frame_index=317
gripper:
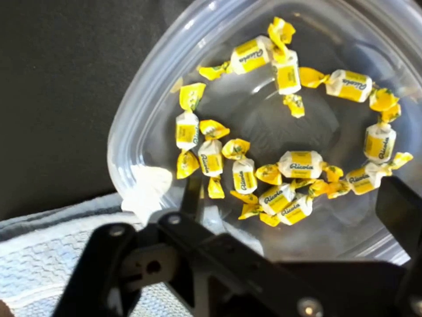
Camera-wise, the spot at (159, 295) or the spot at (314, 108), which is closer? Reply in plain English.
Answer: The spot at (314, 108) is in front.
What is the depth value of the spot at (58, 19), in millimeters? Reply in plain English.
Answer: Close to 206 millimeters.
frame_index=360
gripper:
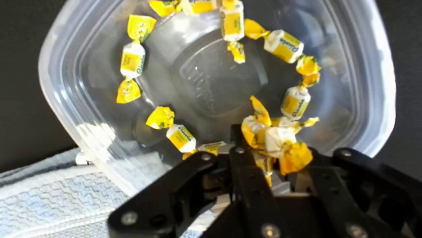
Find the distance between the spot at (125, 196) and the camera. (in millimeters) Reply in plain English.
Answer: 221 millimeters, roughly.
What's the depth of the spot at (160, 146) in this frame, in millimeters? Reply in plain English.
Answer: About 209 millimeters.
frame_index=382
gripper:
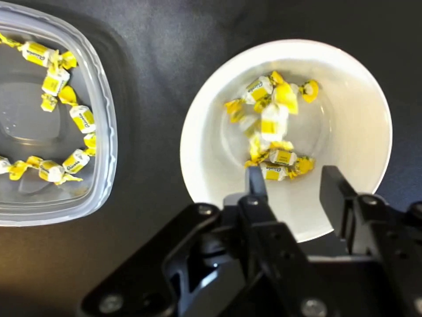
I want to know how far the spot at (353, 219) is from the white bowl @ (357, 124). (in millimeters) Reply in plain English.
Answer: The distance is about 149 millimeters.
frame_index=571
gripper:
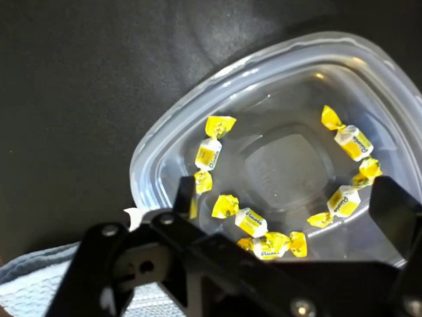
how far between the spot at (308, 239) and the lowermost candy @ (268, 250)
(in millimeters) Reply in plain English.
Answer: That's roughly 33 millimeters.
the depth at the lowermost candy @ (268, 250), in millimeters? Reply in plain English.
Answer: Estimated at 250 millimeters.
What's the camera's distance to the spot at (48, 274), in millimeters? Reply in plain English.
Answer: About 284 millimeters from the camera.
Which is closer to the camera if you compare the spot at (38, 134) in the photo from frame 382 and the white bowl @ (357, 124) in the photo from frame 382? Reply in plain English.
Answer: The closer one is the white bowl @ (357, 124) in the photo from frame 382.
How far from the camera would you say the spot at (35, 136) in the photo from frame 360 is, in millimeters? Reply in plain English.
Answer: About 216 millimeters.
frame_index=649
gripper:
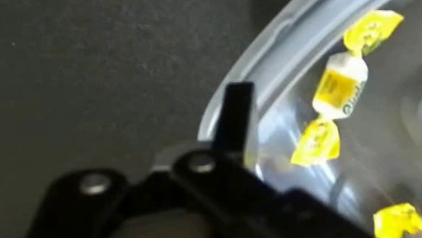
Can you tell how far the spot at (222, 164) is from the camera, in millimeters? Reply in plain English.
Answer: Approximately 119 millimeters.
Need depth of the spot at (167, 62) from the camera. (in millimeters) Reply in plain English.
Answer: I'd estimate 233 millimeters.
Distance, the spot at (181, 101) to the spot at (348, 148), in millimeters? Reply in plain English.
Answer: That's roughly 67 millimeters.
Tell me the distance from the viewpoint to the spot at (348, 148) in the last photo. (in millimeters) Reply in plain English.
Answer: 227 millimeters.
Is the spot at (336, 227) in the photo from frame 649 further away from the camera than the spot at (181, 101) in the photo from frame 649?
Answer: no
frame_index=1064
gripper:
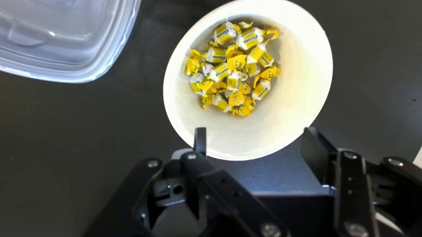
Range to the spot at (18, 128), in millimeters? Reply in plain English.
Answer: About 288 millimeters from the camera.
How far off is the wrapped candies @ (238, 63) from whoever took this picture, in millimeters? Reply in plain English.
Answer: Depth: 253 millimeters.
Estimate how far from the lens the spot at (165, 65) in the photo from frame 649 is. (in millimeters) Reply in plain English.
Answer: Around 234 millimeters.
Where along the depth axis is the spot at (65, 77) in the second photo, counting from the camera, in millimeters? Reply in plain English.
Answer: About 184 millimeters.
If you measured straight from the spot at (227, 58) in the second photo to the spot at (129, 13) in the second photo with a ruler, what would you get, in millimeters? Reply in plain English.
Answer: roughly 74 millimeters
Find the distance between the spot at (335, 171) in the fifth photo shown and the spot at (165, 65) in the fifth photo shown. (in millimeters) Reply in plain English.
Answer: Somewhere around 77 millimeters.
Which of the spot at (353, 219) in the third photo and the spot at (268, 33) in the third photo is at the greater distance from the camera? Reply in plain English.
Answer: The spot at (268, 33) in the third photo.
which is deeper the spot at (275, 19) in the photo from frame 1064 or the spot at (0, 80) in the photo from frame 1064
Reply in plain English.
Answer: The spot at (0, 80) in the photo from frame 1064, I'd say.
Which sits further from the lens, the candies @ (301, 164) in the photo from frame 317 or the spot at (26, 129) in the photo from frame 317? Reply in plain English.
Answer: It's the spot at (26, 129) in the photo from frame 317.
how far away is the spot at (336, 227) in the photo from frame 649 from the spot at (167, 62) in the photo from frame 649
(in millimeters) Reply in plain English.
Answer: My estimate is 151 millimeters.
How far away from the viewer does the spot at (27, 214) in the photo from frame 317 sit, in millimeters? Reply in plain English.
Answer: Maybe 276 millimeters.
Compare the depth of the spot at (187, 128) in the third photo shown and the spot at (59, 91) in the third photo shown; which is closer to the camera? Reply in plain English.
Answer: The spot at (187, 128) in the third photo shown.
